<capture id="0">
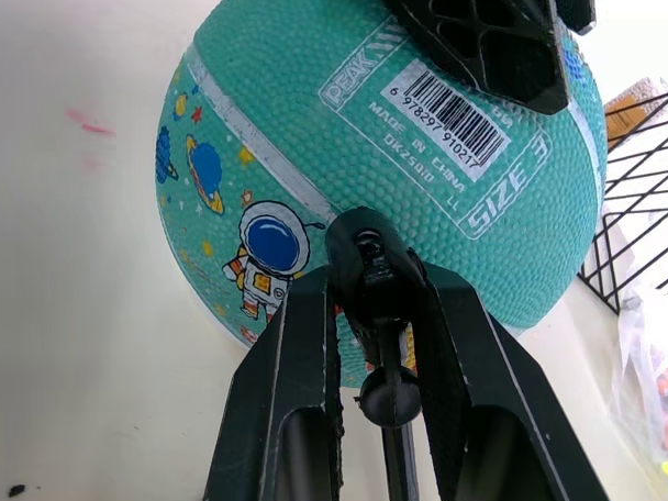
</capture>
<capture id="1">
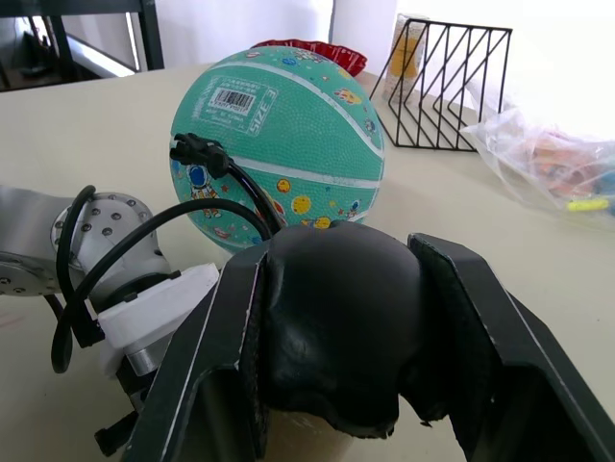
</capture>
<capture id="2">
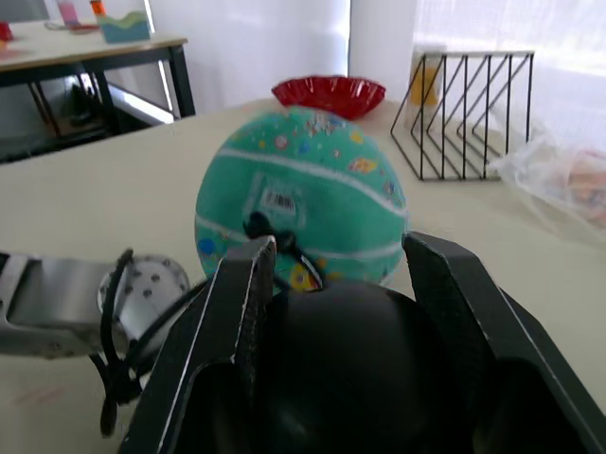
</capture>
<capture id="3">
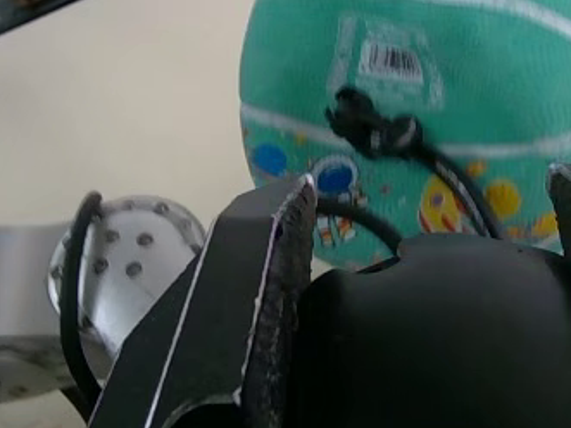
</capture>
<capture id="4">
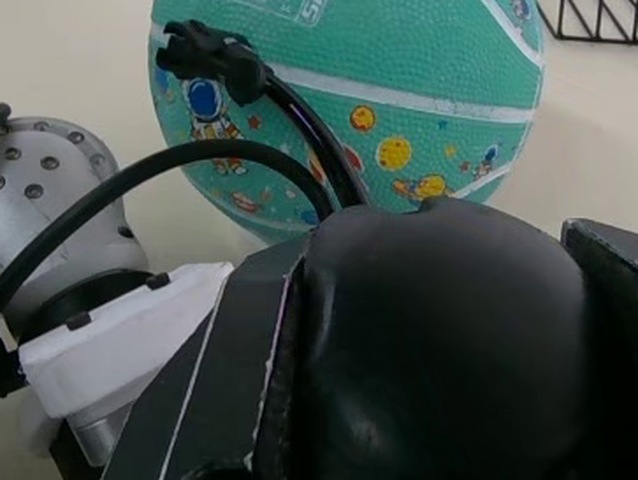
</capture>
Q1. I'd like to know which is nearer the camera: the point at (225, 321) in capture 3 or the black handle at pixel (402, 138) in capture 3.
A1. The point at (225, 321) in capture 3.

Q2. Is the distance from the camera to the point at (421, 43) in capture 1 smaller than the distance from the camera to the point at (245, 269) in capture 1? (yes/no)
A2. No.

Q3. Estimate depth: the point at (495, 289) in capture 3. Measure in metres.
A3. 0.073 meters.

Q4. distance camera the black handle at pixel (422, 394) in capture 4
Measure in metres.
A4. 0.064 meters.

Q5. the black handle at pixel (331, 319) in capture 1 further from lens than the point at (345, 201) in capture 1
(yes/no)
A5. No.

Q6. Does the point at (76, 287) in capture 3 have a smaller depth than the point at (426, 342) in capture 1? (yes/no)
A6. No.

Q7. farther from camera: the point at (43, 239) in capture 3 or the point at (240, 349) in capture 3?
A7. The point at (43, 239) in capture 3.

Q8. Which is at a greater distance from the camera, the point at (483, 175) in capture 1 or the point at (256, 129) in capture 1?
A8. The point at (483, 175) in capture 1.

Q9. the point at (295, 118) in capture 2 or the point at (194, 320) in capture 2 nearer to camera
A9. The point at (194, 320) in capture 2.

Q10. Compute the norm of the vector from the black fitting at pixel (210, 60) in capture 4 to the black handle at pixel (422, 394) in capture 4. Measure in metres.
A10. 0.166 meters.

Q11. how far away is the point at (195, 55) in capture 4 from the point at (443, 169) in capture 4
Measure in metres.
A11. 0.097 meters.

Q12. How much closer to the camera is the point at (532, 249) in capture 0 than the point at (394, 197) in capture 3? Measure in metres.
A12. 0.128 meters.

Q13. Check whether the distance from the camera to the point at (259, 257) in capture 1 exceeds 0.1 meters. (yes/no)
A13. No.

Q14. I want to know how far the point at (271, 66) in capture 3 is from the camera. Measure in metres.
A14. 0.258 meters.

